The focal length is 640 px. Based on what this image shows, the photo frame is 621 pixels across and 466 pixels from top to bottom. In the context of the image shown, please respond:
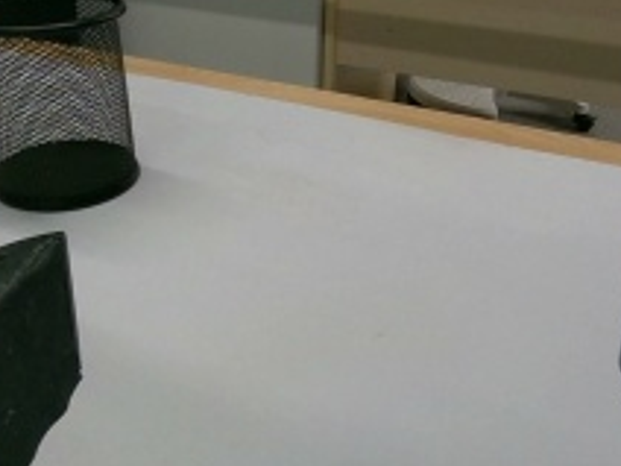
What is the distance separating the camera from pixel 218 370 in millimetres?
239

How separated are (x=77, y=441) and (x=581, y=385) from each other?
0.591 feet

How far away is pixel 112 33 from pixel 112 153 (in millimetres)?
63

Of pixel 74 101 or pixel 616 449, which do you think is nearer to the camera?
pixel 616 449

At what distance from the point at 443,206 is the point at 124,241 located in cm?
17.1

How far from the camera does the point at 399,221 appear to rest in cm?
33.7

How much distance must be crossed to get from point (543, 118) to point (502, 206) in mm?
1873

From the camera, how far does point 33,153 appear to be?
319 mm

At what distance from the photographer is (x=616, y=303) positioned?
28.2 cm

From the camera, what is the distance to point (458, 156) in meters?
0.409

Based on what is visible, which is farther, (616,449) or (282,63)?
(282,63)

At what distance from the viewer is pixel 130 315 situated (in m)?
0.264

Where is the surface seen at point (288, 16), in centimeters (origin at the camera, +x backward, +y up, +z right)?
(-153.7, 52.8, -5.4)

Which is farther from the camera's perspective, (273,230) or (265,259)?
(273,230)

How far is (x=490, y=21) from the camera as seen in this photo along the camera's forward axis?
1384 millimetres

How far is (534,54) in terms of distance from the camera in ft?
4.531

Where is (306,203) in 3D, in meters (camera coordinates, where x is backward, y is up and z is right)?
(-0.351, 0.016, -0.003)
